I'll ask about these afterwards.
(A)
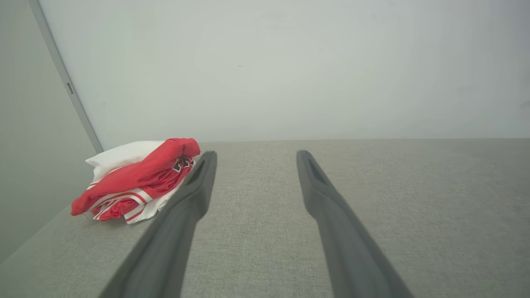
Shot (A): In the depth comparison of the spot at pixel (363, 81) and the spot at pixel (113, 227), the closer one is the spot at pixel (113, 227).
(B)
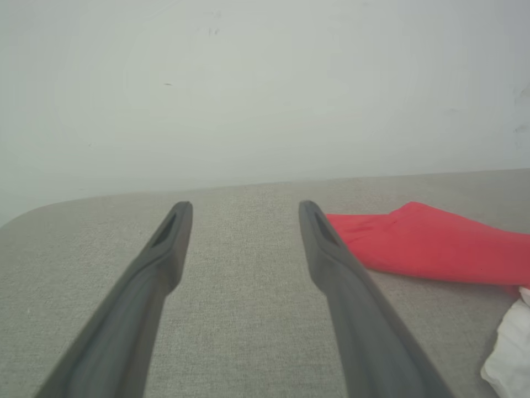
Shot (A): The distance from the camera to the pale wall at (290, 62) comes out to twenty-three inches.
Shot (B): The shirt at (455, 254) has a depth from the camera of ten inches.
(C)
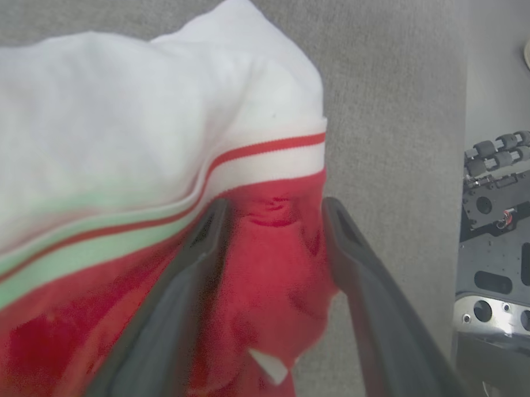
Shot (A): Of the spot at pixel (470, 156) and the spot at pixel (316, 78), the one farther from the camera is the spot at pixel (316, 78).
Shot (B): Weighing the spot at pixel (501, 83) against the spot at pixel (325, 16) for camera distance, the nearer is the spot at pixel (325, 16).
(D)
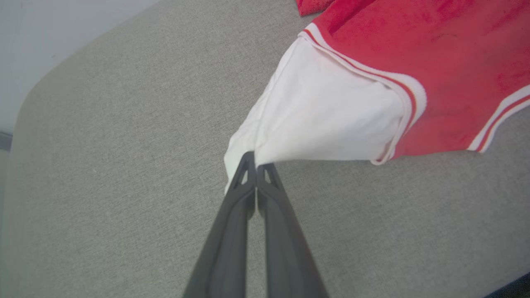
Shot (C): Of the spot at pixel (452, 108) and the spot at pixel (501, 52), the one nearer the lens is the spot at pixel (452, 108).
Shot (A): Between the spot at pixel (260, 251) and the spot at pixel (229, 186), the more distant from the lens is the spot at pixel (229, 186).
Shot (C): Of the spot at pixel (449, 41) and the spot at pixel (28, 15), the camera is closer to the spot at pixel (28, 15).
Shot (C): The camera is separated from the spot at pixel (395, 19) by seven inches.
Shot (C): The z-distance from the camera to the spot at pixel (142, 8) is five inches.
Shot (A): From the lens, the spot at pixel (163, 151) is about twelve inches away.
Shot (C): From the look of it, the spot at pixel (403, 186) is six inches from the camera.
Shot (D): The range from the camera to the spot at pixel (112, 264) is seven inches.
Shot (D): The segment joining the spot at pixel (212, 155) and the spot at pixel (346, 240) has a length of six inches.
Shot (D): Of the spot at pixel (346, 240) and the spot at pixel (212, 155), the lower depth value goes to the spot at pixel (346, 240).
